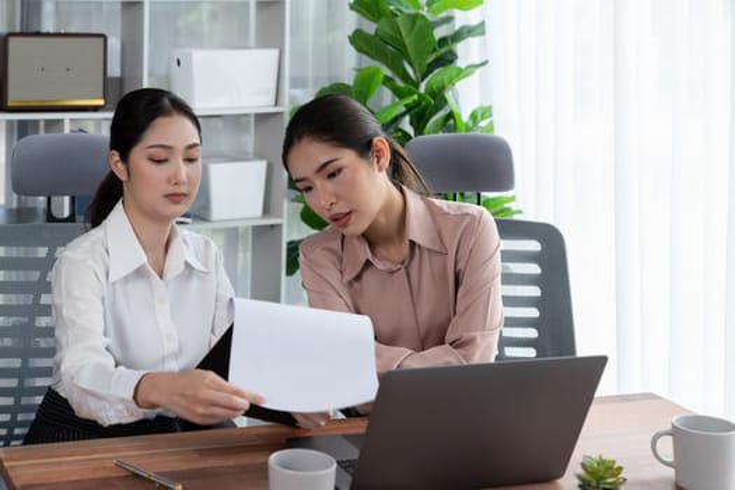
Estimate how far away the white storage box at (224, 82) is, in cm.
371.1
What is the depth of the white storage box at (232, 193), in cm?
377.3
